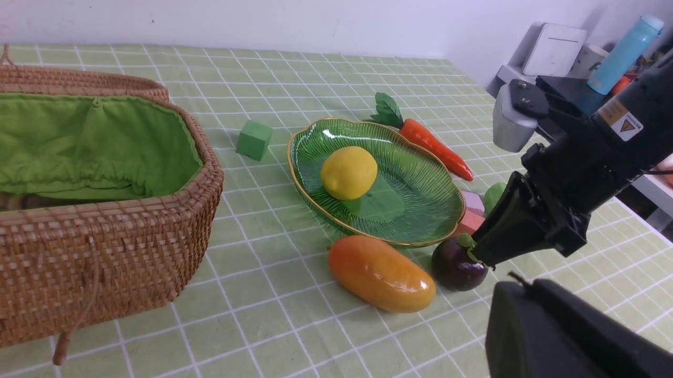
Quick one: the spot at pixel (613, 298) or the spot at pixel (432, 266), which is farther out from the camera?
=> the spot at pixel (613, 298)
How far away from the viewer does the spot at pixel (301, 123) sit in centimetres?
=> 76.9 cm
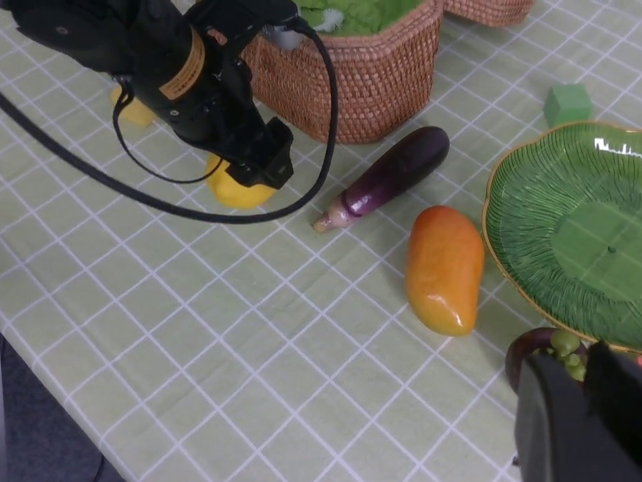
How far away from the viewer does the spot at pixel (591, 27) sit in centimetres?
=> 75.1 cm
